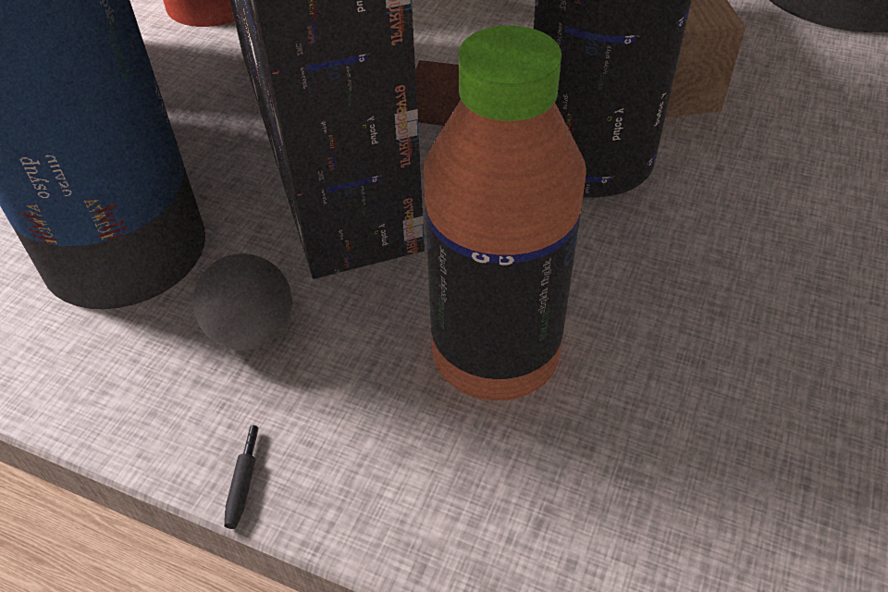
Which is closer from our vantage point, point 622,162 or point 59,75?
point 59,75

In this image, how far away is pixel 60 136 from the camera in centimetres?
29.8

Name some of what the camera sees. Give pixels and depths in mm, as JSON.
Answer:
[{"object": "bottle", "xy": [502, 217], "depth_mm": 257}, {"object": "plug", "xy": [240, 482], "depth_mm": 303}]

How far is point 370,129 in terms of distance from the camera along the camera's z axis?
1.066 ft

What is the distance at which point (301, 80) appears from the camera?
299 millimetres

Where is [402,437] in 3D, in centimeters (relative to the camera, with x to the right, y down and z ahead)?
(-1.6, 5.5, 32.1)

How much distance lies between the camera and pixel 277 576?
0.31 meters

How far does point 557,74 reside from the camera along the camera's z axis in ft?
0.79

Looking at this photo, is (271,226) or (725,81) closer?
(271,226)

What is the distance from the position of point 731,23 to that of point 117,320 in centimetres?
32.7

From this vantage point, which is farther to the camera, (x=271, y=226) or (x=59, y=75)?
(x=271, y=226)

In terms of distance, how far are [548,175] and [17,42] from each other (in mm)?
177

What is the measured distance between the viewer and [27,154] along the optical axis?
0.987ft

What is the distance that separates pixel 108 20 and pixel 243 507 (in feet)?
0.58

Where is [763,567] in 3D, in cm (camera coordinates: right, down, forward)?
(11.0, 9.3, 28.5)

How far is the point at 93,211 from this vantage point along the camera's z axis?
1.070ft

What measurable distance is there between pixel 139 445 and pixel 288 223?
13.0cm

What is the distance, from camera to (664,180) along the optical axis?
0.42 metres
